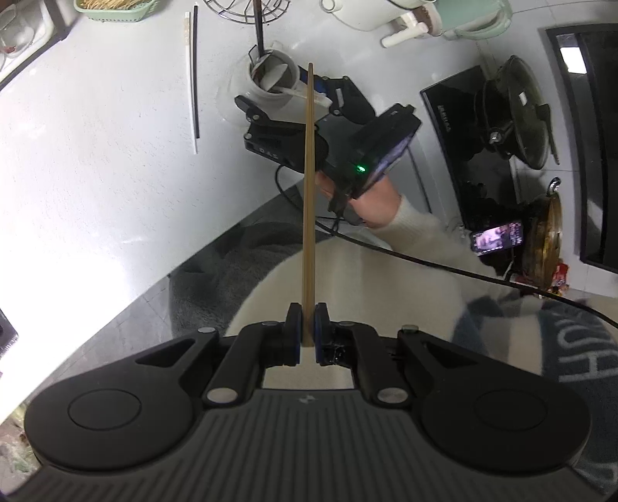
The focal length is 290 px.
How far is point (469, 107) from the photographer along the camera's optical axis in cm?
71.5

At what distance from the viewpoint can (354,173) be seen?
0.857ft

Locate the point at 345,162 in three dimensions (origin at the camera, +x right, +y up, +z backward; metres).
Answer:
(0.036, 0.078, -0.275)

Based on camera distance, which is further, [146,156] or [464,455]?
[146,156]

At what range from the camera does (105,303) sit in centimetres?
35.6

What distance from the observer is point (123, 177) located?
1.149ft

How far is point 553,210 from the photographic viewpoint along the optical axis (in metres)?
0.685

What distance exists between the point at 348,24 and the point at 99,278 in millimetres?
657

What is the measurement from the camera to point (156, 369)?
6.5 cm

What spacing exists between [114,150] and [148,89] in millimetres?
104

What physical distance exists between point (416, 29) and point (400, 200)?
38.4 centimetres

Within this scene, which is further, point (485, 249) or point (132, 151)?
point (485, 249)

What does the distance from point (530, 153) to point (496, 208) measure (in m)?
0.254

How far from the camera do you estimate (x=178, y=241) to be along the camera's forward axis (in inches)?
16.02

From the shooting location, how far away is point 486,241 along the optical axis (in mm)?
657

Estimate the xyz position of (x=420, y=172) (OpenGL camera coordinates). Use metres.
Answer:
(0.280, 0.178, -0.682)

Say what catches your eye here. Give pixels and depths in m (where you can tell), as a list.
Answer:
- brown wooden chopstick (309,193)
- white chopstick (189,77): 0.370 m
- white mug (267,97): 0.321 m
- lidded pot (514,116): 0.526 m

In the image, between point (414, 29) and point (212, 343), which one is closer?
point (212, 343)
